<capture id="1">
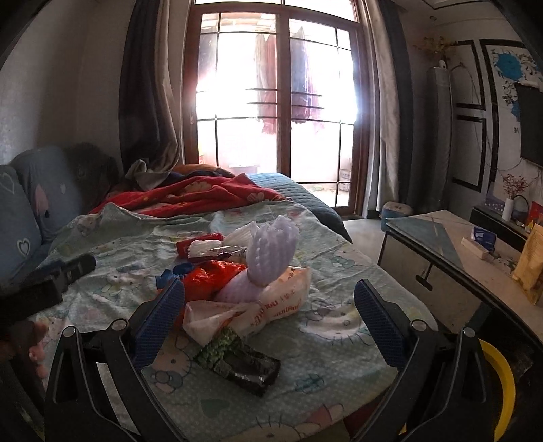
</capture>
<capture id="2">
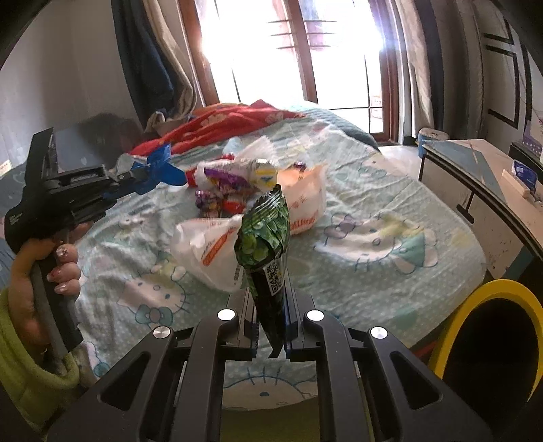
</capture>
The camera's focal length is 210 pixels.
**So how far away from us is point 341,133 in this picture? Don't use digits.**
Forty-two centimetres.

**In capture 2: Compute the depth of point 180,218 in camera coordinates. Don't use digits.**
Twenty-nine centimetres.

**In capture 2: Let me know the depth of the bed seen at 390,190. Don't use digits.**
Twenty-five centimetres.

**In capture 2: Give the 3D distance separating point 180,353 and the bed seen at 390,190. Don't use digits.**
Twenty-nine centimetres.

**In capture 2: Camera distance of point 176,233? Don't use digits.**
Eighteen centimetres.

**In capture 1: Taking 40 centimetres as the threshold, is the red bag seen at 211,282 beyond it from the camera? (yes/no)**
No.

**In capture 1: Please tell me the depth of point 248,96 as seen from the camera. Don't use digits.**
One hundred fifty-seven centimetres.

